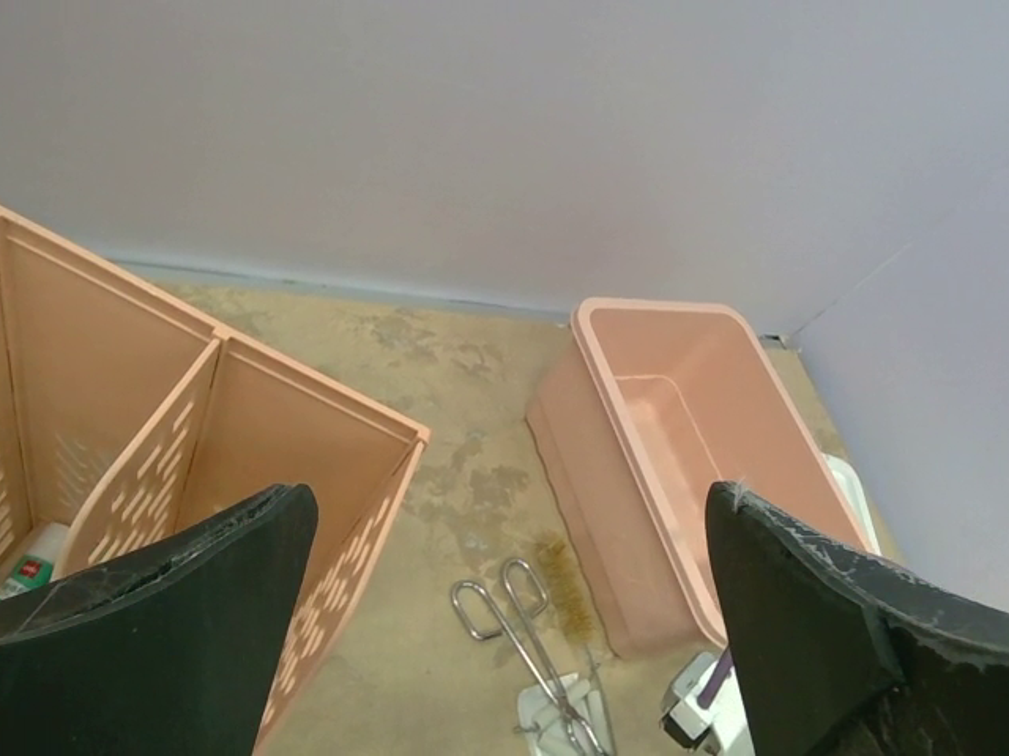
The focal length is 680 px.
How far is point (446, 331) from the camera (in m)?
0.664
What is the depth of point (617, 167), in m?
0.607
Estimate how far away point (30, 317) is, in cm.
26.3
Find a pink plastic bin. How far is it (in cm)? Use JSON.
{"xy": [662, 416], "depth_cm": 72.8}
